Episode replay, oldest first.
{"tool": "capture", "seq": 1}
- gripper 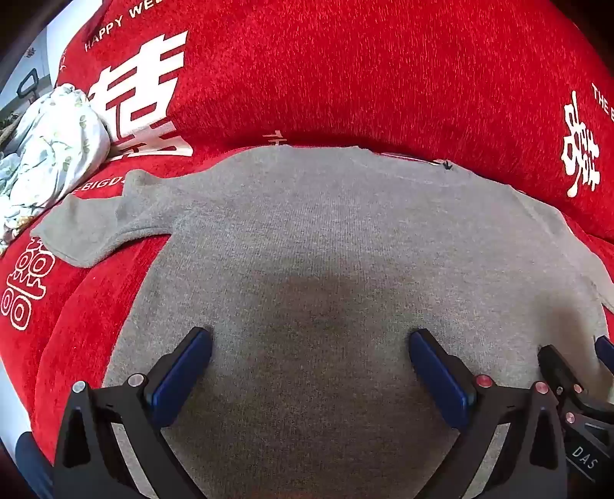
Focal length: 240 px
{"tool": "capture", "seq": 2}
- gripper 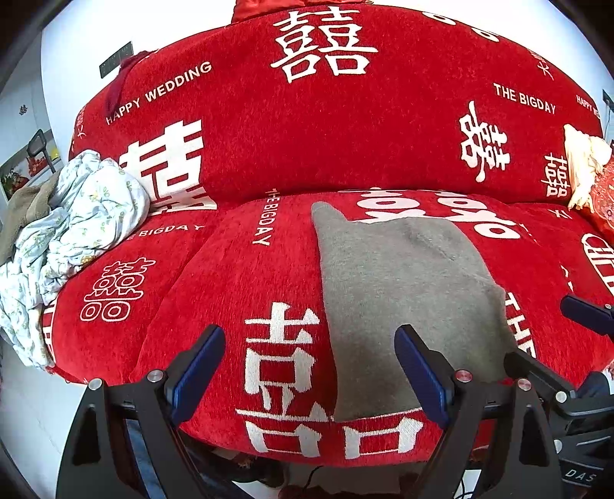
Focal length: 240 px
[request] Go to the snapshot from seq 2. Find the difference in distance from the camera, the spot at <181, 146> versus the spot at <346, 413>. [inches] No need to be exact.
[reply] 15 inches
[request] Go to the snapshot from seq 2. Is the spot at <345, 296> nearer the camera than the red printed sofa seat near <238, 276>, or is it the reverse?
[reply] the spot at <345, 296>
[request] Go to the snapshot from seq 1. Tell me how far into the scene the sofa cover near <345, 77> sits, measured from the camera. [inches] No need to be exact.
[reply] 9 inches
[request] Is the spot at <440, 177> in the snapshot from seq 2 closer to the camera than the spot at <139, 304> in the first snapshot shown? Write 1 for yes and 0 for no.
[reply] 0
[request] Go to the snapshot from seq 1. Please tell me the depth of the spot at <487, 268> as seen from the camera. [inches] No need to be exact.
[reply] 5 inches
